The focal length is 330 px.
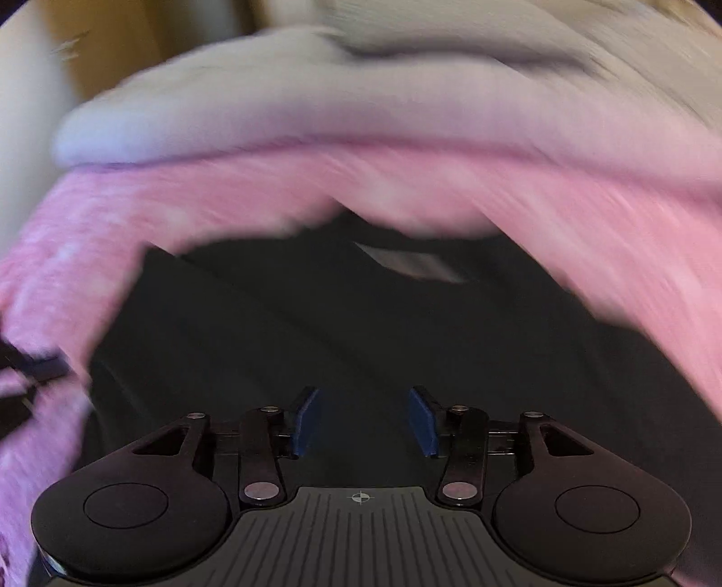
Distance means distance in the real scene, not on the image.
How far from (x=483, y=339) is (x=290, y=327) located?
0.513 ft

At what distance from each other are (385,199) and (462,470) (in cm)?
33.2

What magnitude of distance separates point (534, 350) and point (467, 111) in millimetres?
255

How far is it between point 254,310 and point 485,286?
0.203m

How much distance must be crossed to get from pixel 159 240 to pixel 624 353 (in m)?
0.523

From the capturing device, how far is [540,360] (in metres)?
0.236

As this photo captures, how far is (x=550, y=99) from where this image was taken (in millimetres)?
270

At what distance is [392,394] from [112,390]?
0.262 m

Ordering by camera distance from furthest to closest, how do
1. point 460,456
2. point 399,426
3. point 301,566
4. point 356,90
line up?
point 356,90, point 399,426, point 460,456, point 301,566

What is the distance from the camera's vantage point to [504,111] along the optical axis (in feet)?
0.945

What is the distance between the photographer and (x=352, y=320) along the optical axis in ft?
0.901

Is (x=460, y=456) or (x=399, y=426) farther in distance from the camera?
(x=399, y=426)

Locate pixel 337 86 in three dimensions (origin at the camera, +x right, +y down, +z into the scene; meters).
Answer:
(-0.020, -0.285, 0.352)

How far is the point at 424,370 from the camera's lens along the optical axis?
24.4 centimetres

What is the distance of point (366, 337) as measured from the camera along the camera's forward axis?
0.265 m

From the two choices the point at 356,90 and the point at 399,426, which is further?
the point at 356,90

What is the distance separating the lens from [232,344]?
276 mm

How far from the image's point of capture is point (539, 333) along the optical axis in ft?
0.811

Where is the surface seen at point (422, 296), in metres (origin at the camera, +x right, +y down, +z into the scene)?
(0.056, -0.017, 0.275)

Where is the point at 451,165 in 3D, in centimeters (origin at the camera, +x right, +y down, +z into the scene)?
(11.2, -17.5, 35.2)

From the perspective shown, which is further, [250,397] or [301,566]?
[250,397]

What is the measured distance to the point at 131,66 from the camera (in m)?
1.047

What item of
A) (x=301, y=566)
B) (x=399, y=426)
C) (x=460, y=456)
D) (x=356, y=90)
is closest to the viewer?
(x=301, y=566)
